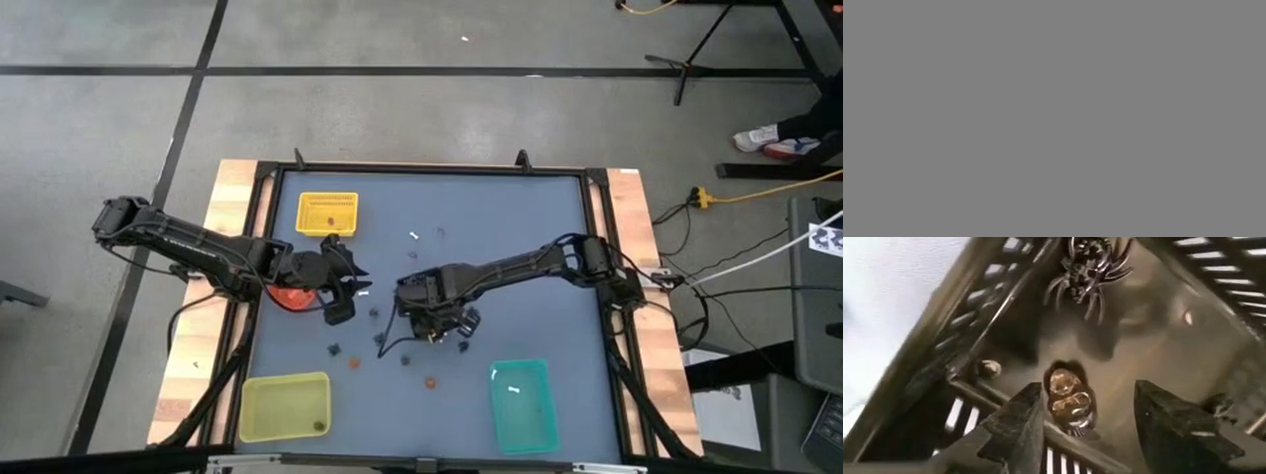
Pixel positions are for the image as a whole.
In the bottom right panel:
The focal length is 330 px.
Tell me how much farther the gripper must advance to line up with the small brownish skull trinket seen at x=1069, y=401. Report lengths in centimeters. roughly 1.5 cm
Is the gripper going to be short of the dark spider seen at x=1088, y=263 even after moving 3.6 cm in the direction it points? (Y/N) N
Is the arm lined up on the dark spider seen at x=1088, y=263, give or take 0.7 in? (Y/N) N
